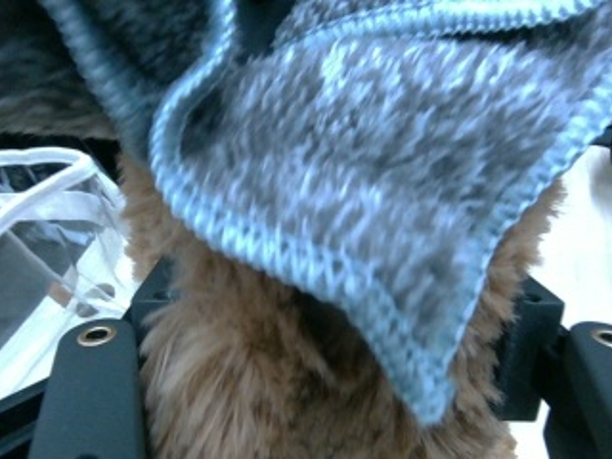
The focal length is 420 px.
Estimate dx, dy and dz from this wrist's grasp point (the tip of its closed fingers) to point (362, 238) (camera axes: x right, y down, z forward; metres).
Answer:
(0.005, -0.006, -0.043)

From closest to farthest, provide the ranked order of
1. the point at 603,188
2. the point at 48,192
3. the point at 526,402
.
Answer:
the point at 526,402 < the point at 48,192 < the point at 603,188

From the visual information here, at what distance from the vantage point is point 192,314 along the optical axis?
0.069 m

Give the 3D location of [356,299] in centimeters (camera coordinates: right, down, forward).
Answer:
(0.8, 1.1, 6.6)

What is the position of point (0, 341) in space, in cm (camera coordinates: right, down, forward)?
(-33.2, 12.2, 43.5)

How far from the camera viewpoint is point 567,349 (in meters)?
0.073

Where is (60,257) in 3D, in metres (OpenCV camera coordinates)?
(-0.232, 0.026, 0.380)

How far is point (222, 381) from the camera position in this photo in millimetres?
63

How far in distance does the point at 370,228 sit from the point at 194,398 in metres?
0.039

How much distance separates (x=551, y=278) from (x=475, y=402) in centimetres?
30.4

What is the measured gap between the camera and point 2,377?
0.411 meters

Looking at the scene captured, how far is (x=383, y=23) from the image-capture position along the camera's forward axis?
0.078 metres

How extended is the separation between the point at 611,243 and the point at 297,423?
0.366m

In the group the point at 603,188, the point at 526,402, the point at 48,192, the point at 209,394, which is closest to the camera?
the point at 209,394

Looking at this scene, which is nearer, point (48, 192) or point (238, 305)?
point (238, 305)

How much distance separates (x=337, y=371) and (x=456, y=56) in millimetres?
59

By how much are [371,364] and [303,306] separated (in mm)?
14

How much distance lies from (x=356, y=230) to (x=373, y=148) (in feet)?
0.050

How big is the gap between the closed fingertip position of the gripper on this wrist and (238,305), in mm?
49

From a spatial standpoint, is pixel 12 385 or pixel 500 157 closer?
pixel 500 157

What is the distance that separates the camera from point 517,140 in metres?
0.072

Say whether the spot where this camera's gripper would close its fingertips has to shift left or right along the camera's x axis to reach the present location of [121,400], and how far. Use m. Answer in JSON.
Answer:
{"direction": "left", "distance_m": 0.030}

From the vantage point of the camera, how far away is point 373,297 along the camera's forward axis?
64mm

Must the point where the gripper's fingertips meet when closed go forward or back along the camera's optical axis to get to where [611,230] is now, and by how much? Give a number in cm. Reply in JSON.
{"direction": "forward", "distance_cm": 23.3}

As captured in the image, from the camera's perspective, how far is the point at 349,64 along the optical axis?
76 millimetres

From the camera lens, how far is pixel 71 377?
6.0 centimetres

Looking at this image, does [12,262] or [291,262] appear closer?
[291,262]
